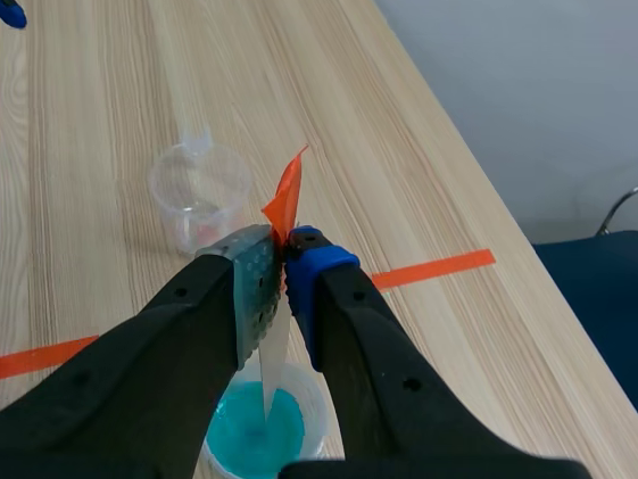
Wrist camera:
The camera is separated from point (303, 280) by 10.7 centimetres.
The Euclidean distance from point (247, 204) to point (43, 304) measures 22.6 centimetres.
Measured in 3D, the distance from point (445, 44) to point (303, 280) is 92.1 centimetres.
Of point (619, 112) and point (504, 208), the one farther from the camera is point (619, 112).
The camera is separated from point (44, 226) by 45.7 centimetres.
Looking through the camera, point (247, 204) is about 51.7 centimetres away.
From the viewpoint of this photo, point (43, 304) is 41.7 centimetres away.
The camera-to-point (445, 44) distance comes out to 89.2 centimetres.
